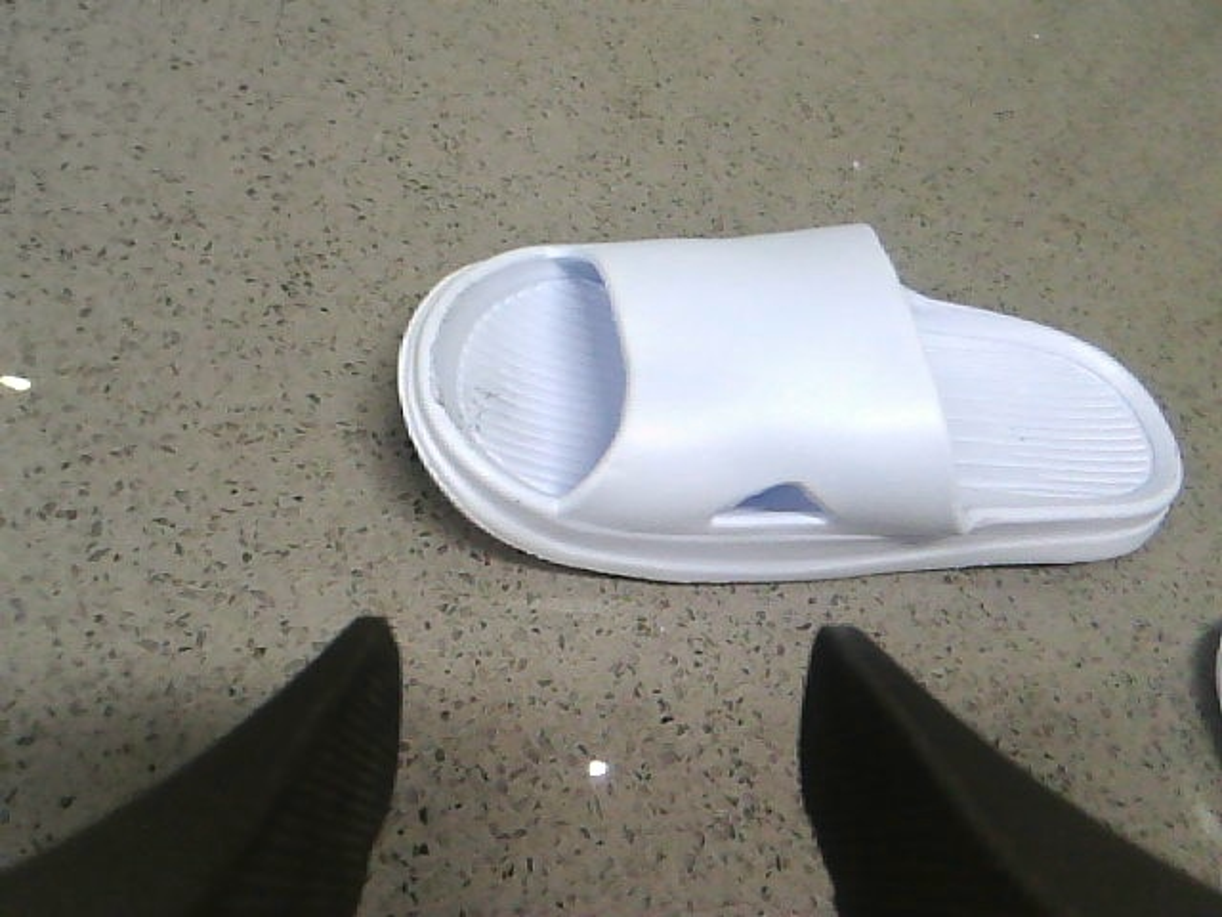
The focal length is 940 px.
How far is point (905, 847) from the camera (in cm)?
8.4
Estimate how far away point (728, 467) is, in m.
0.213
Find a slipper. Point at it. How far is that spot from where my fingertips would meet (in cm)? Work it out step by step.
Where the fingertips would meet: pixel (608, 688), depth ≈ 11.6 cm
Slipper: pixel (673, 409), depth ≈ 21.3 cm
Ahead = object depth − fingertip depth = 21.3 − 11.6 = 9.7 cm
Right of the fingertips ≈ 1.4 cm
Down from the fingertips ≈ -3.5 cm
Distance = √(ahead² + right² + down²) = √(9.7² + 1.4² + (-3.5)²) = 10.4 cm
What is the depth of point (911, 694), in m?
0.096
